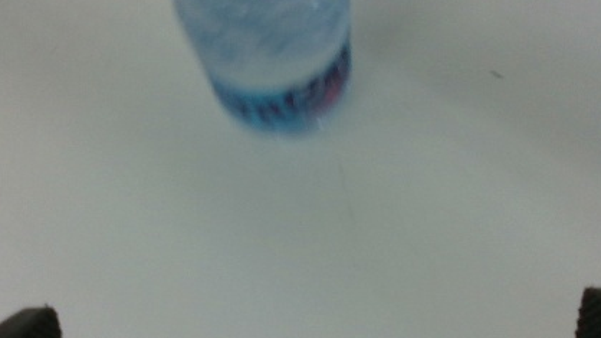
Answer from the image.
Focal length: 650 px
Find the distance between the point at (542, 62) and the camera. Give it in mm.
about 319 millimeters

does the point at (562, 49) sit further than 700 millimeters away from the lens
no

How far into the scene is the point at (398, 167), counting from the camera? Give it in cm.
about 30.4 centimeters

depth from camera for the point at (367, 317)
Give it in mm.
about 281 millimeters

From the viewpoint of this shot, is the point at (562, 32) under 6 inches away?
no

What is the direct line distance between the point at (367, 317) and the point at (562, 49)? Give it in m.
about 0.161 meters

